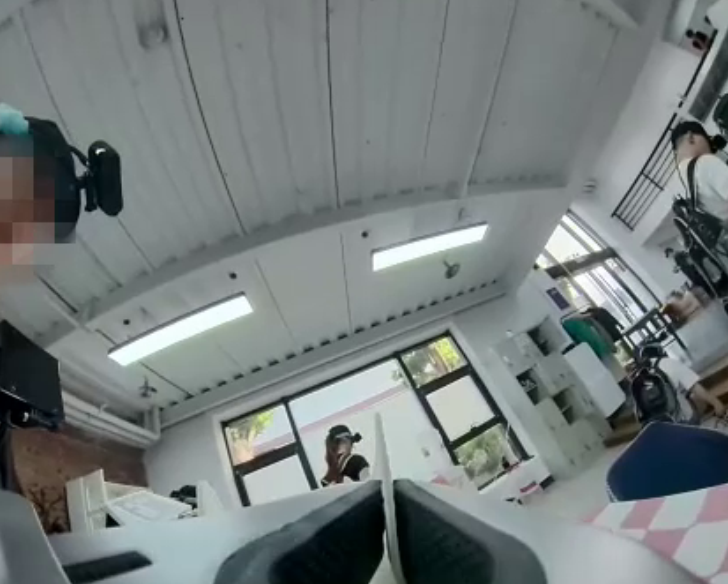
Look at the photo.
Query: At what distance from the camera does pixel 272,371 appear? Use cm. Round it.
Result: 337 cm
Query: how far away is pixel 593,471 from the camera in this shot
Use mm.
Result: 1917 mm
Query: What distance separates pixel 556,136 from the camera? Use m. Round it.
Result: 2.42 m
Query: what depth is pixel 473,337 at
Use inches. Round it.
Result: 149 in
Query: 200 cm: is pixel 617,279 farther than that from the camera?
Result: yes
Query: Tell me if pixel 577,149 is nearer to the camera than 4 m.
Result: yes
